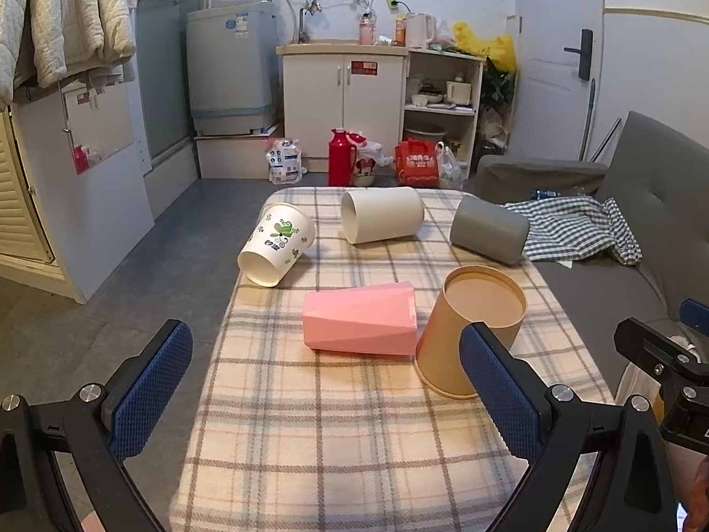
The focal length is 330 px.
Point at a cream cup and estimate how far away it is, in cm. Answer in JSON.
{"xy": [382, 214], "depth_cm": 41.8}
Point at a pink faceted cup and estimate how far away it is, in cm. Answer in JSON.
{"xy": [361, 318], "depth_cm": 26.4}
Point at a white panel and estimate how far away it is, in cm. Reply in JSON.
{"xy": [100, 208], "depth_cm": 109.5}
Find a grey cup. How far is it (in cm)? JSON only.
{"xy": [487, 228], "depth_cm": 39.2}
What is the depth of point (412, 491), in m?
0.17
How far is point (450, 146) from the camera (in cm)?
206.0
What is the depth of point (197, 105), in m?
1.79
